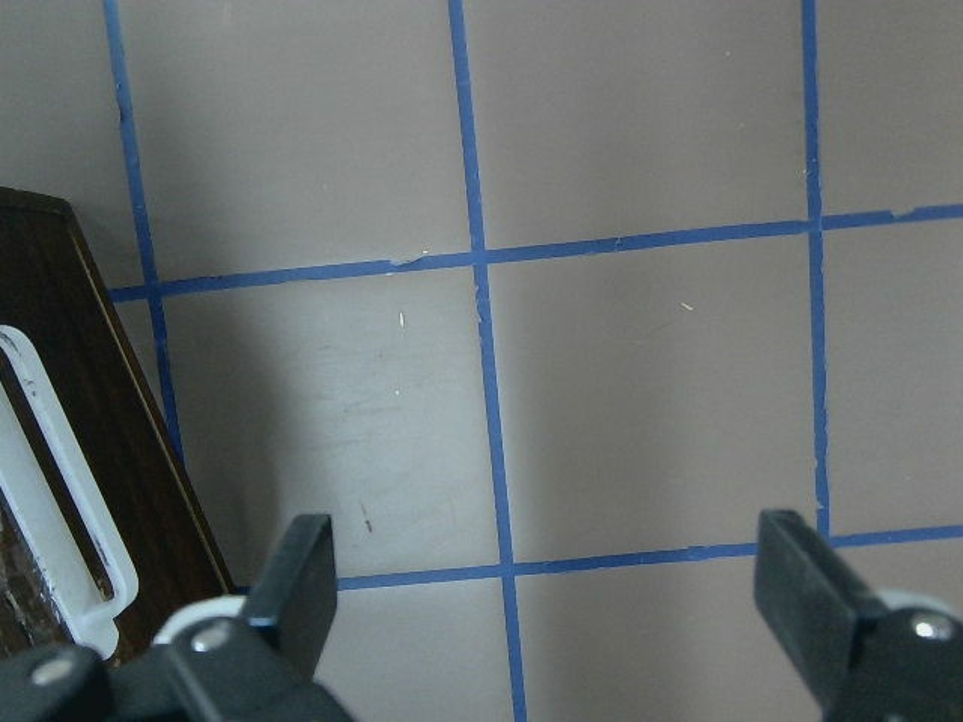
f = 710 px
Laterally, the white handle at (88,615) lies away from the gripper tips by 22.2 cm to the left.
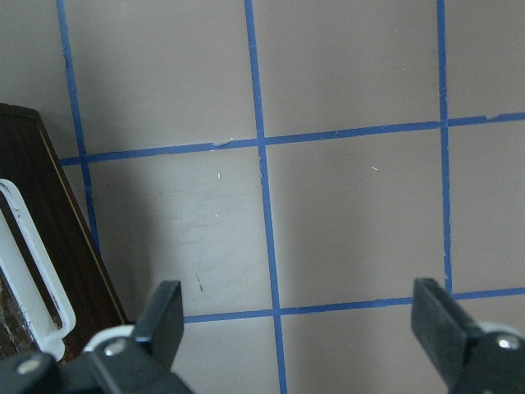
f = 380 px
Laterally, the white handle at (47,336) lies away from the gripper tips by 22.3 cm to the left.
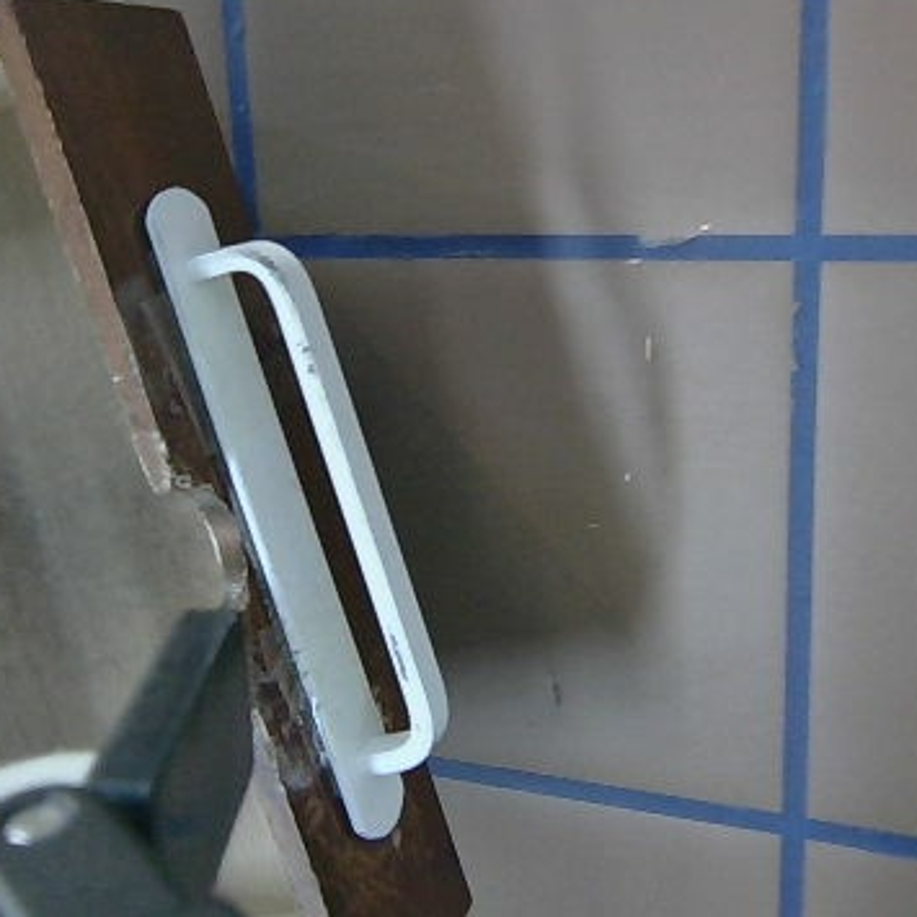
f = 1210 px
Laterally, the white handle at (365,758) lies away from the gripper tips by 6.2 cm to the left.
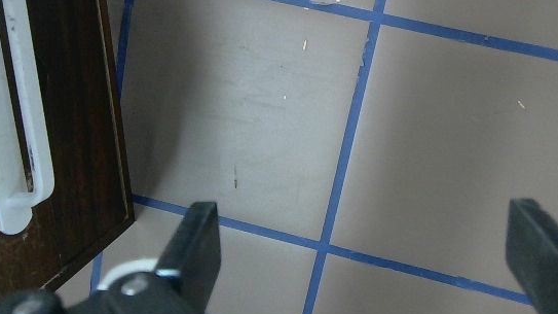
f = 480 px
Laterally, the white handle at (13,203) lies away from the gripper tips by 22.9 cm to the left.
